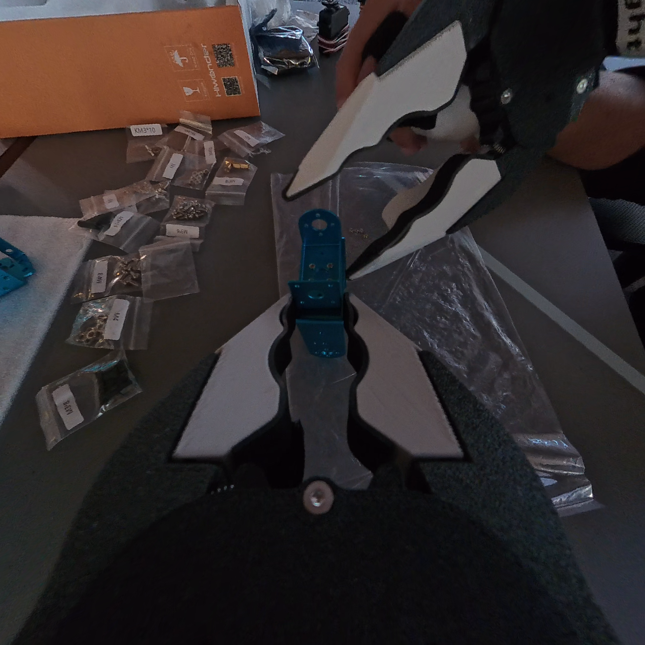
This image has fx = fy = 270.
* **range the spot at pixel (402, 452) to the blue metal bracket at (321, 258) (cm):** 11
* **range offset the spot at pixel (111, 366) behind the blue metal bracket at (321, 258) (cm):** 4
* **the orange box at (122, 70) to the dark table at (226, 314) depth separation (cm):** 5
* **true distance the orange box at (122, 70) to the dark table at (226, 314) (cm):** 26
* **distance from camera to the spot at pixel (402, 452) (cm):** 6
